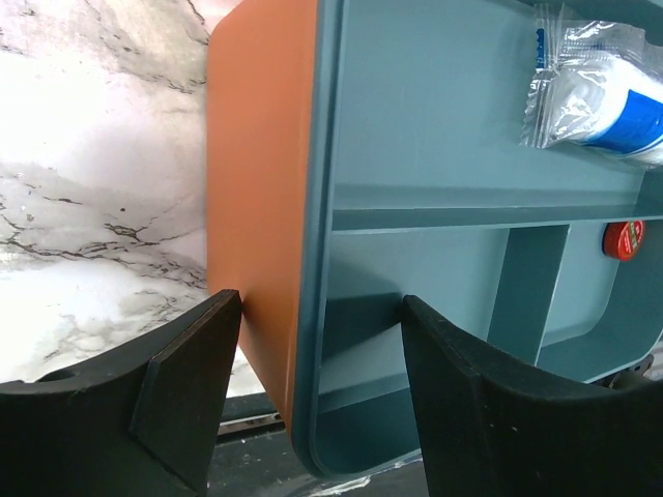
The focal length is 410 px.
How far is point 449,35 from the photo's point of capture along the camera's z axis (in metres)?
0.121

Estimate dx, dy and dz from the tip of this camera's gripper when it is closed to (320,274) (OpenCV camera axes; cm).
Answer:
(0.3, -1.4, -5.7)

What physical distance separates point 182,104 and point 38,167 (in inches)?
2.60

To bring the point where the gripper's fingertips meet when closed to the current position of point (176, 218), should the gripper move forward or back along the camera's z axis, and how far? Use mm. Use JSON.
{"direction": "forward", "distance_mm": 52}

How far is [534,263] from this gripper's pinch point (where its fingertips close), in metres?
0.091

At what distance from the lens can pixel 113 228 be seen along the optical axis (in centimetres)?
18.9

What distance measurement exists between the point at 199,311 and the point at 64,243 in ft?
0.340

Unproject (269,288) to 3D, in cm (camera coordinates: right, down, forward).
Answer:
(-1.8, 1.0, 11.3)

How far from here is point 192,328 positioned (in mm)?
105

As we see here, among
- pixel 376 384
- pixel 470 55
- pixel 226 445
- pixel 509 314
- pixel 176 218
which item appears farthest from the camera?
pixel 226 445

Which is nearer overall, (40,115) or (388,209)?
(388,209)

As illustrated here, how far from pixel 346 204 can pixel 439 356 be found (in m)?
0.051

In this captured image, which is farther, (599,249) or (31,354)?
(599,249)

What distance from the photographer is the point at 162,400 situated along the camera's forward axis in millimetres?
84

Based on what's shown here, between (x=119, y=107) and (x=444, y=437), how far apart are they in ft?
0.593

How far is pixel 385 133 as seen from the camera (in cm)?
12.0

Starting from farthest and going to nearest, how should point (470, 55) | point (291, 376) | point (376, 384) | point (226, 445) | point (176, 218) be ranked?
point (226, 445), point (176, 218), point (376, 384), point (470, 55), point (291, 376)

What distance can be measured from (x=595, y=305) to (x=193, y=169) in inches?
9.04

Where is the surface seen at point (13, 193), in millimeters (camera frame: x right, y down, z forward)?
(-133, -25, 166)

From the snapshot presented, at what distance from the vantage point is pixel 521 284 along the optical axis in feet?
0.557

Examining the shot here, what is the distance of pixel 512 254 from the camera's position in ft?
0.562

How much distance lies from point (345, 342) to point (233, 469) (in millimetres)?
185

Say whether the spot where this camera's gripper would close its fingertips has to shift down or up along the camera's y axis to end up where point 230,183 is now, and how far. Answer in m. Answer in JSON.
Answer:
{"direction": "up", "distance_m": 0.044}

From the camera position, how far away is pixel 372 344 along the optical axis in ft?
0.463

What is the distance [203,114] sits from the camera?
7.64 inches

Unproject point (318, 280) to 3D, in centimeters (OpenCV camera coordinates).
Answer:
(-0.4, 0.6, 9.3)
